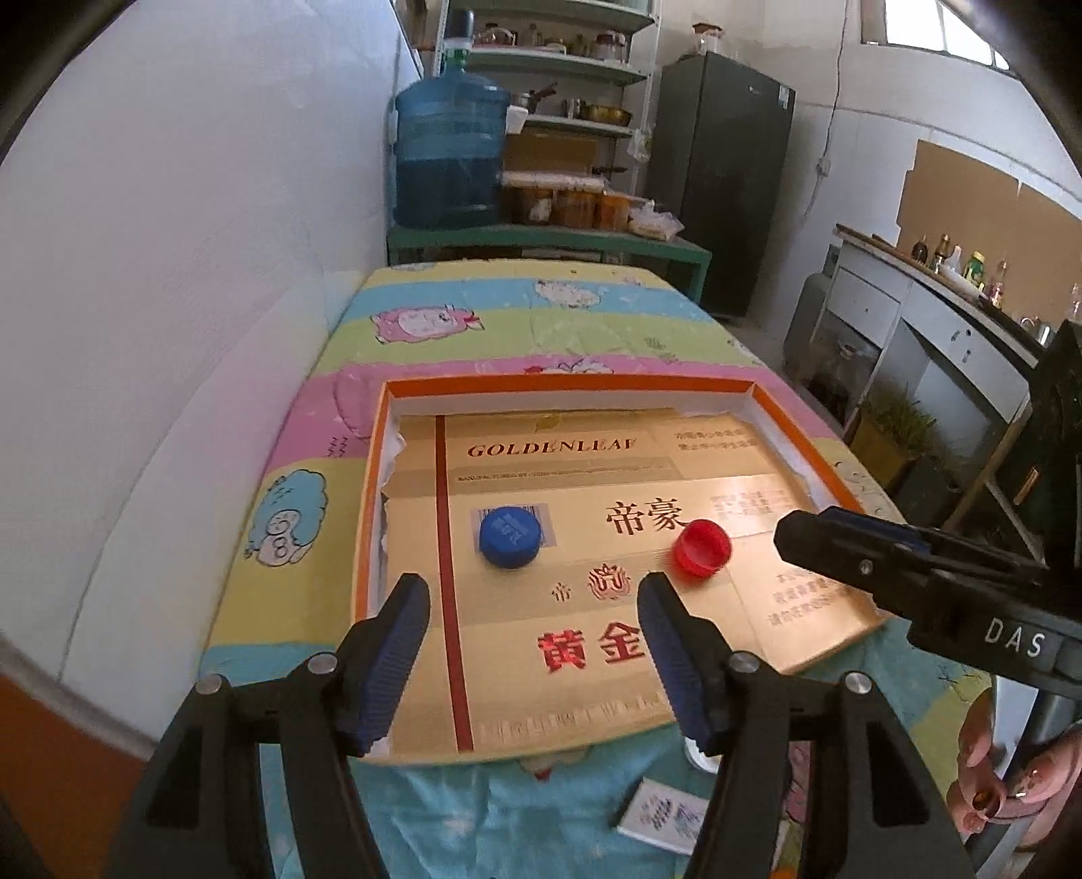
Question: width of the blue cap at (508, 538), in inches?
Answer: Approximately 1.2 inches

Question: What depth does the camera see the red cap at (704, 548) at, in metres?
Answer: Approximately 0.212 metres

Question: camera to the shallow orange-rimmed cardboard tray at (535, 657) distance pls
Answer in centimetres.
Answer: Approximately 17.0 centimetres

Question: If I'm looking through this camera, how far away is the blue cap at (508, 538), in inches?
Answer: Approximately 7.7 inches

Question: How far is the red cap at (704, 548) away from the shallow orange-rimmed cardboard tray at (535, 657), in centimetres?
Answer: Approximately 10.9 centimetres

